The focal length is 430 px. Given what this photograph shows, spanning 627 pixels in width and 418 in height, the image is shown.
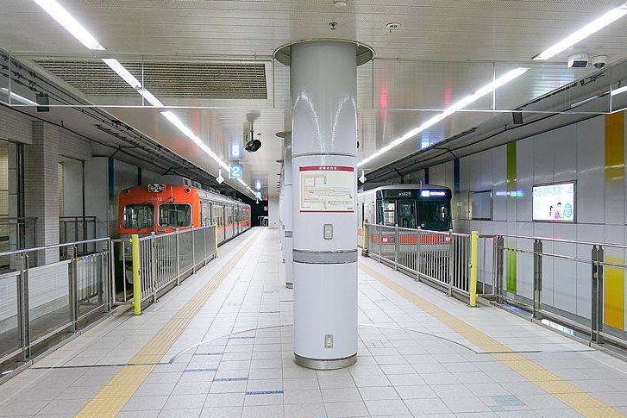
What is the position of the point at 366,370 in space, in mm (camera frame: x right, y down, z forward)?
(503, 1545, 4130)

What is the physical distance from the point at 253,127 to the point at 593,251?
6551mm

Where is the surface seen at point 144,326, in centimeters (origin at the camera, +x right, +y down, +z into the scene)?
(-226, 157, 577)

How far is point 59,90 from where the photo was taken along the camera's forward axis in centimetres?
660

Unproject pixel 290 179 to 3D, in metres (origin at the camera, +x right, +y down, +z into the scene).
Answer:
(-0.51, -0.65, 9.56)

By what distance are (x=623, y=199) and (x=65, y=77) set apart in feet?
30.5

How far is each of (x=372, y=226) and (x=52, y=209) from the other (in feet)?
29.1

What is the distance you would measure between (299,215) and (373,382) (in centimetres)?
166

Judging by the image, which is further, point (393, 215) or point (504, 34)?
point (393, 215)

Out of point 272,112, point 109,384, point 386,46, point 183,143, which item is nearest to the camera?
point 109,384

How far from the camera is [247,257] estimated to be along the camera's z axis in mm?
14310

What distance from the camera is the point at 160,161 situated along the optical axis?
1790 cm

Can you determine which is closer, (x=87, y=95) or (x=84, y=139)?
(x=87, y=95)

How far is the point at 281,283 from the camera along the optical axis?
9218 millimetres

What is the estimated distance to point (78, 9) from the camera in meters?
3.71

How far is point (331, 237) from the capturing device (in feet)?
13.7

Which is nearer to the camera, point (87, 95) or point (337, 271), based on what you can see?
point (337, 271)

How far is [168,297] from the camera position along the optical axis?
765 cm

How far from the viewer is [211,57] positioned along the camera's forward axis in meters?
4.93

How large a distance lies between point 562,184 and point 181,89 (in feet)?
27.6

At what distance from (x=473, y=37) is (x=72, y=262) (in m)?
5.27

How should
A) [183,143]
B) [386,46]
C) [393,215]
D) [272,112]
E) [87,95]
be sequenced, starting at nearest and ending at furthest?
[386,46]
[87,95]
[272,112]
[183,143]
[393,215]

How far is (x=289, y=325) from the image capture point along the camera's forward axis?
5754mm
